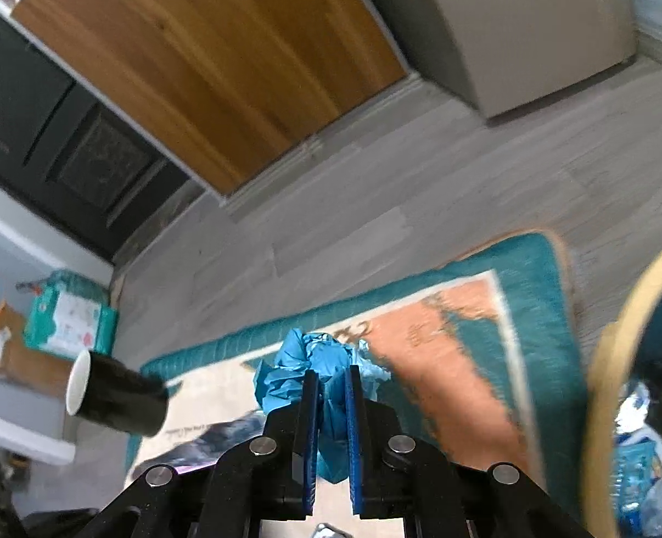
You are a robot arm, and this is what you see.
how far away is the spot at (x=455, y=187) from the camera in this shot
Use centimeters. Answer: Approx. 59.3 centimeters.
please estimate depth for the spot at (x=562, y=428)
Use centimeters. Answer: Approx. 14.4 centimeters.
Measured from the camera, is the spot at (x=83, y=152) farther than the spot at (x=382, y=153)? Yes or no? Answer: Yes.
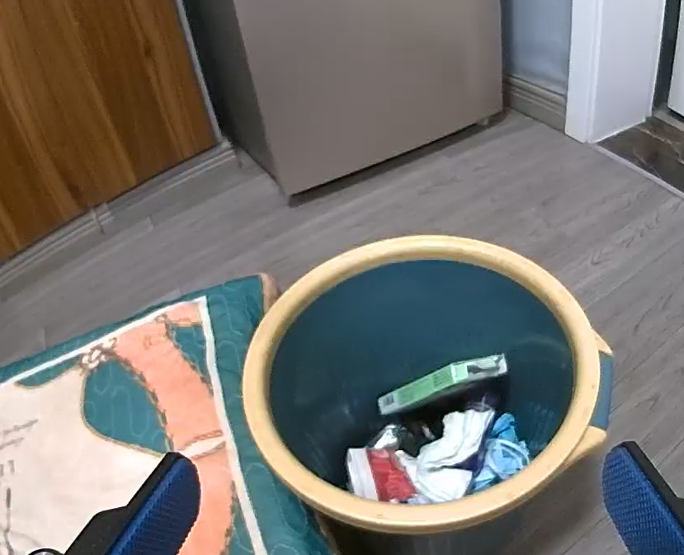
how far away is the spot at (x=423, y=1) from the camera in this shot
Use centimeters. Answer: Approx. 86.8 centimeters.
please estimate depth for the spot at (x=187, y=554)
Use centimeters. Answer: Approx. 30.0 centimeters.
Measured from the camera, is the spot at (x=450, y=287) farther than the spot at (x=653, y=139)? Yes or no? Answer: No.
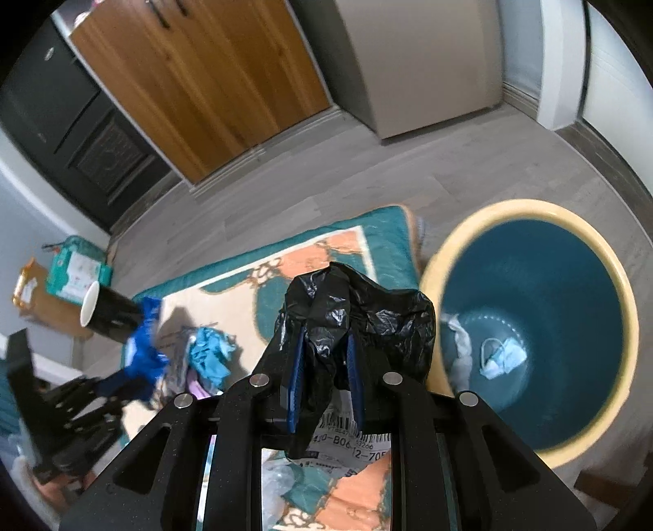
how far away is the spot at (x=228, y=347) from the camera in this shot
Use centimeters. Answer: Approx. 25.3 centimeters.
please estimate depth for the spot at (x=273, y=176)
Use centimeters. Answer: Approx. 79.7 centimeters.
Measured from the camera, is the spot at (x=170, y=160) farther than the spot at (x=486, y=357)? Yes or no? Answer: Yes.
